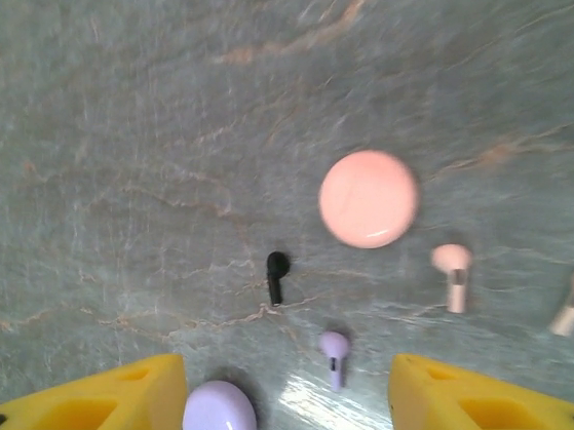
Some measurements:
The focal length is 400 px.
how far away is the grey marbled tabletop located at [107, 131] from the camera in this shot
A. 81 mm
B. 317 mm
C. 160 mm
B
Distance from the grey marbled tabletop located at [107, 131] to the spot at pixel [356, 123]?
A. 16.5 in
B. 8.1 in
B
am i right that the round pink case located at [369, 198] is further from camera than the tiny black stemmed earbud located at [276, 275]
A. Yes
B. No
B
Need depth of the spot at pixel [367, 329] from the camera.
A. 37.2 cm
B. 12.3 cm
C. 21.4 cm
C
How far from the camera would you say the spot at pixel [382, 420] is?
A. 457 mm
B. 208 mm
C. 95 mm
B
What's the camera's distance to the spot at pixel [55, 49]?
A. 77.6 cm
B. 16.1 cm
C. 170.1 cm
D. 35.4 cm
D
